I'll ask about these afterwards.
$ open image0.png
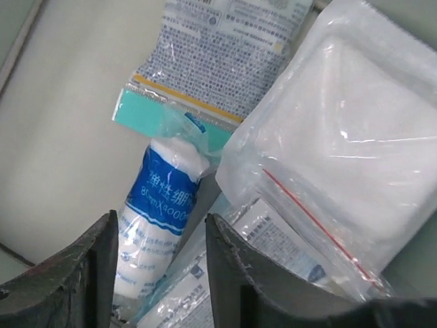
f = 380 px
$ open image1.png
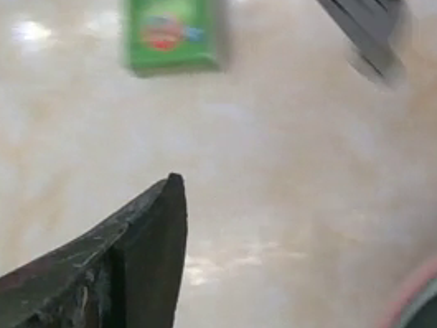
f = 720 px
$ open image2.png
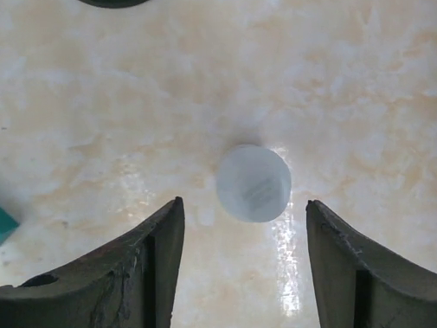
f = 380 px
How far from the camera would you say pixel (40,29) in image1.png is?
~31.2 centimeters
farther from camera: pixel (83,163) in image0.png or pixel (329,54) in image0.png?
pixel (83,163) in image0.png
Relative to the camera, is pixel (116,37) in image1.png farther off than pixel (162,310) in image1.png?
yes
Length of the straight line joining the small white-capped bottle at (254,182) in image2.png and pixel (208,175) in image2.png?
~10.2 centimeters
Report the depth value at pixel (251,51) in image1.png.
~28.7 centimeters
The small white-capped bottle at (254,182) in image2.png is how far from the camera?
~18.8 centimeters
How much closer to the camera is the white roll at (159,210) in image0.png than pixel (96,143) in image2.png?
10.5 centimeters
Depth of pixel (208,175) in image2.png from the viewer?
~28.8 centimeters
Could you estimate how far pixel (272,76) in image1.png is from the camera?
~28.4 centimeters
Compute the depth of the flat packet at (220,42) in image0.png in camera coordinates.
~19.1 centimeters
